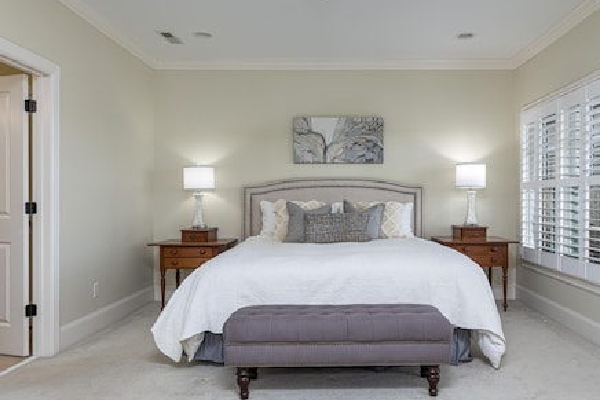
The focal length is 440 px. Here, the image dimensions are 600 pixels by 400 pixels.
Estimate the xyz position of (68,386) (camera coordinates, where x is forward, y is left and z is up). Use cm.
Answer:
(290, 146, -119)

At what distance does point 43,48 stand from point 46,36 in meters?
0.11

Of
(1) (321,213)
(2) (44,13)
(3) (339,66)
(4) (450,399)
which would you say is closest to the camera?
(4) (450,399)

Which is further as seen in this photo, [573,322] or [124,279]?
[124,279]

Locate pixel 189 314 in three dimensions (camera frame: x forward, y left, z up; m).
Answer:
(2.99, 0.73, -0.76)

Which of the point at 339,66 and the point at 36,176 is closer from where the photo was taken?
the point at 36,176

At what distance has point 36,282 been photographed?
3512mm

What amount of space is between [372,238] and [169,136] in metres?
2.73

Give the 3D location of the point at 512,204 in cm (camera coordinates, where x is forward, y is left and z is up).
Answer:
(515, -255, -5)

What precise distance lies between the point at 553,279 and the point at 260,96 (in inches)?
148

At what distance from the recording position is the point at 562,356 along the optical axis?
10.4ft

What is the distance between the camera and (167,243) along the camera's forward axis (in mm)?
4737

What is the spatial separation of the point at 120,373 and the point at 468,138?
4318 mm

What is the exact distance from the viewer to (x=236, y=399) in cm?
264

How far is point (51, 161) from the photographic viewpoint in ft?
11.6

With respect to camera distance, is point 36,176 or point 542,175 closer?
point 36,176

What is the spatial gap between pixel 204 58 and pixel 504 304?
4.33m

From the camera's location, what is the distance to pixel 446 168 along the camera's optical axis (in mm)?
5214

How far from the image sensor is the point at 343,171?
5.26 meters

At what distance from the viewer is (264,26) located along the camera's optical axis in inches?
168

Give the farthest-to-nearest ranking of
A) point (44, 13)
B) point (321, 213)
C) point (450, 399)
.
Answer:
1. point (321, 213)
2. point (44, 13)
3. point (450, 399)

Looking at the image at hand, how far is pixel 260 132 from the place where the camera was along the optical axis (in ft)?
17.6

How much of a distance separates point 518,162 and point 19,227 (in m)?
4.99
